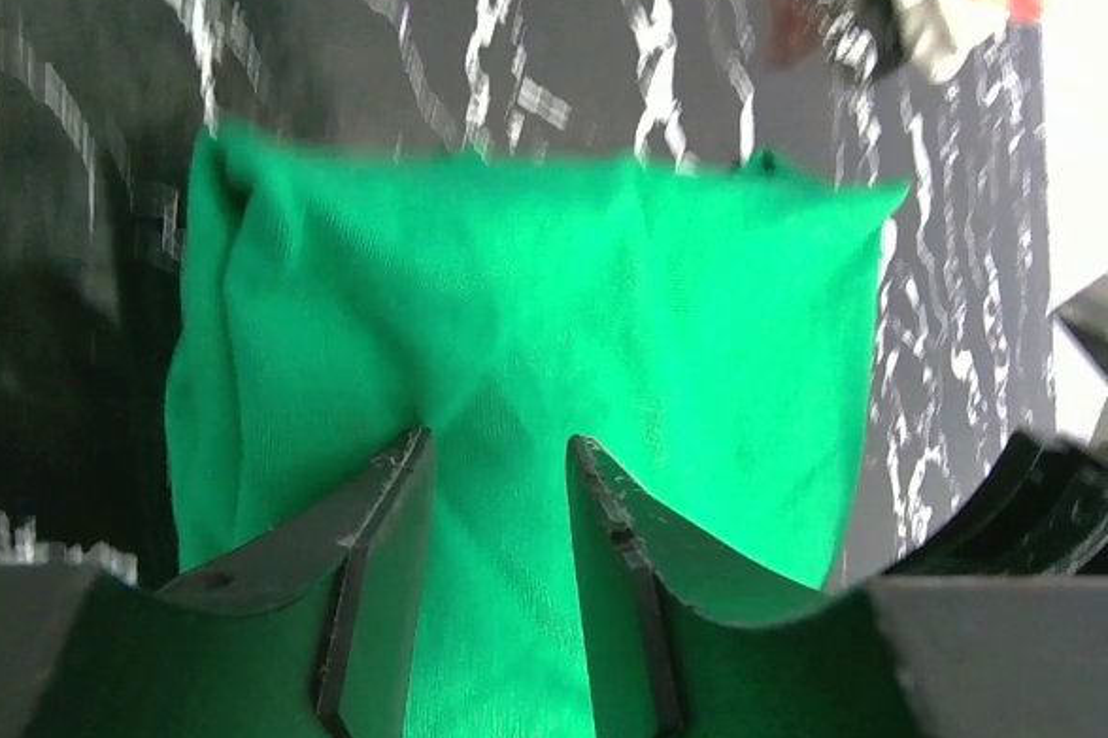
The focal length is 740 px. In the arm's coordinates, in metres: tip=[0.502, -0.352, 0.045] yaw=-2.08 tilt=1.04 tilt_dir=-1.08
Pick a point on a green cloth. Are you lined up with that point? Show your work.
Green cloth: pixel (514, 306)
Going straight down, the gripper lands at: (463, 444)
Gap right in the image ≈ 0.012 m
Gap up in the image ≈ 0.031 m
Image right, in the arm's axes = (cos(yaw), sin(yaw)) = (cos(-2.08), sin(-2.08)) = (-0.487, -0.873)
Image up, in the arm's axes = (-sin(yaw), cos(yaw)) = (0.873, -0.487)
Move = gap right * image right + gap up * image up = 0.012 * (-0.487, -0.873) + 0.031 * (0.873, -0.487) = (0.021, -0.026) m
Target = tip + move = (0.502, -0.352) + (0.021, -0.026) = (0.523, -0.378) m
Length of the move = sqrt(0.021^2 + (-0.026)^2) = 0.033 m
Lined up (within 0.02 m)? 0.033 >= 0.02, so no
